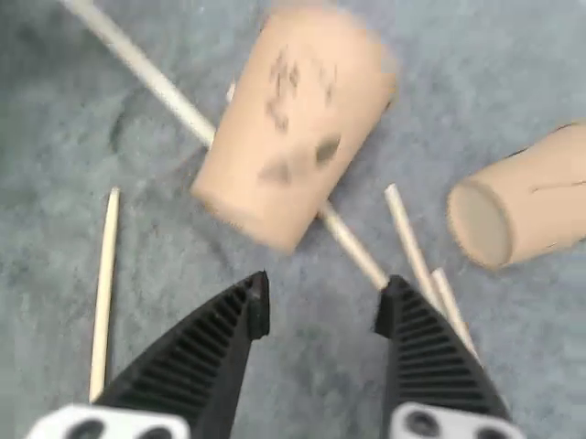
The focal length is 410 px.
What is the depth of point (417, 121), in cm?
28.5
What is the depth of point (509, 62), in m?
0.326
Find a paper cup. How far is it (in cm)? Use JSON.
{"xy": [519, 210], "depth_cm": 21.6}
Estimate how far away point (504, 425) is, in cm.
7.4
